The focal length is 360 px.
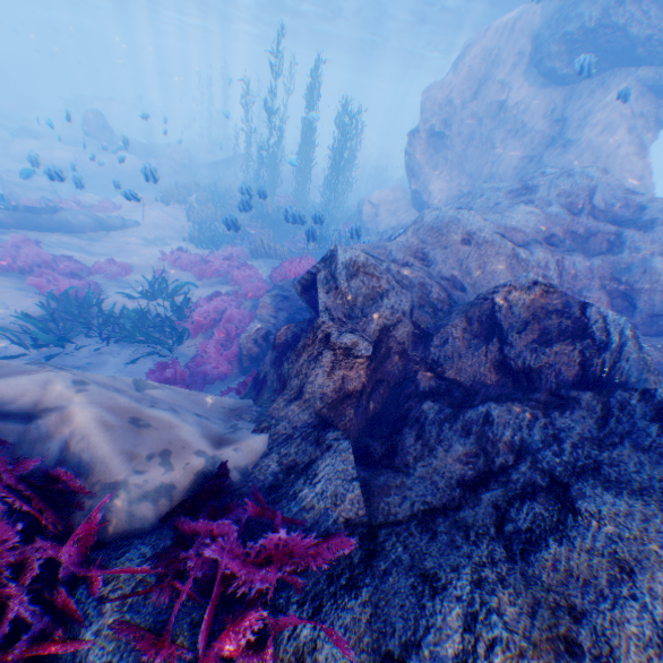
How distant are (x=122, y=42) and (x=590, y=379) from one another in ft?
365

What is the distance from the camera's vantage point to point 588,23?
1268cm

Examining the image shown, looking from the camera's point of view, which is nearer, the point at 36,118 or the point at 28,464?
the point at 28,464

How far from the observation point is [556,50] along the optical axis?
13.6 metres

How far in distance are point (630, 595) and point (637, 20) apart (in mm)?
17229

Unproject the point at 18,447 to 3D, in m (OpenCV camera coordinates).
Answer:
(-2.39, 0.89, 2.72)

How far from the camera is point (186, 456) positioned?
10.3 ft

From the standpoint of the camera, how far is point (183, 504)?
9.30ft

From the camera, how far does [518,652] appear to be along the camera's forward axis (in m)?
1.88

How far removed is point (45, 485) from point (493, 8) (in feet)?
98.8

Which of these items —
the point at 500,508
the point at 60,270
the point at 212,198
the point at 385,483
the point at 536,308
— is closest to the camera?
the point at 500,508

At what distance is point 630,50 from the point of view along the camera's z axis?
493 inches

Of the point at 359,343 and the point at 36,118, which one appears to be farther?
the point at 36,118

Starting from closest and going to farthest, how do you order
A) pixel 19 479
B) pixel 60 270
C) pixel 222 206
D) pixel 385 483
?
pixel 19 479
pixel 385 483
pixel 60 270
pixel 222 206

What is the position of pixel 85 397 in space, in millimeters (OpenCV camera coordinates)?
(-2125, 576, 3090)

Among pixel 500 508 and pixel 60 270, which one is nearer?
pixel 500 508

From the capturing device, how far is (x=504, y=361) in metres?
4.64

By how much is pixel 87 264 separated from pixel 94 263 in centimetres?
26

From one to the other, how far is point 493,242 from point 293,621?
7.23 metres

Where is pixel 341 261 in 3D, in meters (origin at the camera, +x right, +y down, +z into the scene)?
(0.13, -0.96, 5.06)

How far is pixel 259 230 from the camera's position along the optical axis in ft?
54.8

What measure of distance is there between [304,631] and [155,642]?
843 mm

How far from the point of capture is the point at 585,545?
7.97 ft
